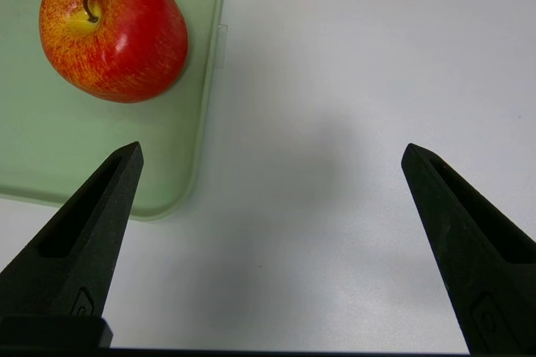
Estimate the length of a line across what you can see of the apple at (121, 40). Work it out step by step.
Actual span ≈ 8.0 cm
Endpoints: (41, 40), (187, 40)
Apparent span = 187 - 41 = 146 px
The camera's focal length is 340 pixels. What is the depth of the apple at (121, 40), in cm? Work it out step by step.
Distance from the camera = focal length · actual span / apparent span = 340 · 8.0 / 146 = 18.6 cm
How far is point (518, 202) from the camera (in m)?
0.197
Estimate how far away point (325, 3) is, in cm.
22.6
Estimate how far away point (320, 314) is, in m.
0.211
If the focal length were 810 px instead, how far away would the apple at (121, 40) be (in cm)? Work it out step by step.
Distance from the camera = focal length · actual span / apparent span = 810 · 8.0 / 146 = 44.4 cm
